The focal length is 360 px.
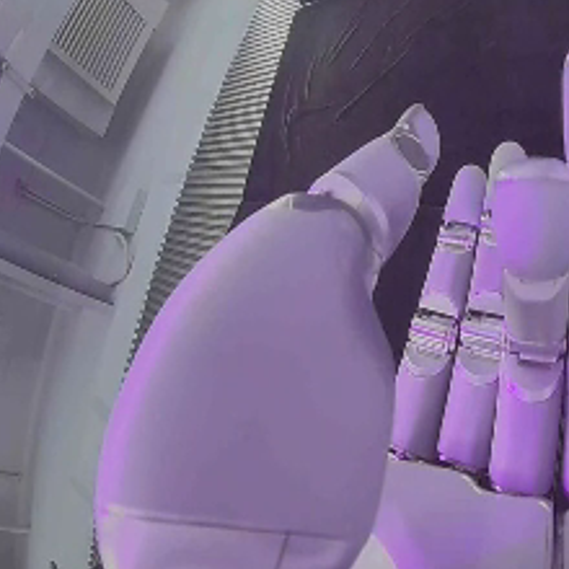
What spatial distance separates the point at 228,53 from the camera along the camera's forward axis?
5.584ft

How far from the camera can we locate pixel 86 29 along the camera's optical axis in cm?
143.3

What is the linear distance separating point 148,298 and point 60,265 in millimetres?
528

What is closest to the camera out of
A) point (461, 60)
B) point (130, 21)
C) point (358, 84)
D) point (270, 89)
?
point (461, 60)

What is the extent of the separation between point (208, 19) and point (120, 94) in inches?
22.72

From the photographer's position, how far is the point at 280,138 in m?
1.151

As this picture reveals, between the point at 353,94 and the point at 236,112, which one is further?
the point at 236,112

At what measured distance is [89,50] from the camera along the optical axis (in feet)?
4.858

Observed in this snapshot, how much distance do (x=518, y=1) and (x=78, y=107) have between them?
189.7 centimetres

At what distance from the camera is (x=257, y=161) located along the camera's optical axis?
120.9 cm

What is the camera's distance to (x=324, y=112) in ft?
3.430

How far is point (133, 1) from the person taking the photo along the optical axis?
1531 mm

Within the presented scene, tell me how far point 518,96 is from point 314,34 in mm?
809

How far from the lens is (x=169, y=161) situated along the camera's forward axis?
1.694 meters

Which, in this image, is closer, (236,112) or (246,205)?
(246,205)

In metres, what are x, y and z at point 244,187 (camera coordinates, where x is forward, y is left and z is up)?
(1.219, 0.145, 0.269)

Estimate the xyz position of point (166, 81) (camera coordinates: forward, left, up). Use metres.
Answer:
(1.720, 0.656, 0.837)

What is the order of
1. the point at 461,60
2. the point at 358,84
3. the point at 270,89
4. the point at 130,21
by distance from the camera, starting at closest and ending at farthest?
the point at 461,60, the point at 358,84, the point at 270,89, the point at 130,21

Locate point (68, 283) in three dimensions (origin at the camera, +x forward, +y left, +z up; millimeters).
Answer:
(1637, 1094, -8)

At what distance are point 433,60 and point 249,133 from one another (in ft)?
2.445

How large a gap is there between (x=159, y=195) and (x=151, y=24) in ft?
2.420

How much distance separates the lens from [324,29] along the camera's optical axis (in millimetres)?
1153

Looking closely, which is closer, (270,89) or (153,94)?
(270,89)
